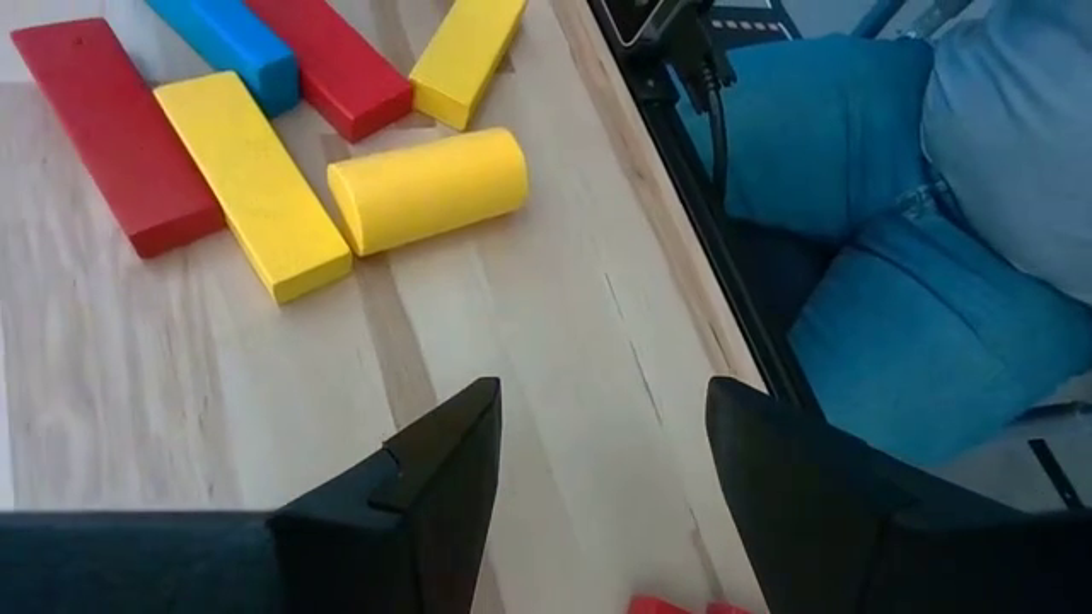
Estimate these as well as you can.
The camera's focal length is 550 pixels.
**How wide must the gripper open to fit around the yellow block @ (278, 220)? No need to be exact.**
24mm

**How far does the camera sit from the yellow block @ (278, 220)? No need to be exact.**
164mm

**What is the maximum extent of the yellow block @ (278, 220)? No need to be exact.**
78mm

**Which object, the blue block @ (226, 33) or the yellow bar @ (468, 45), has more distance to the camera?**
the yellow bar

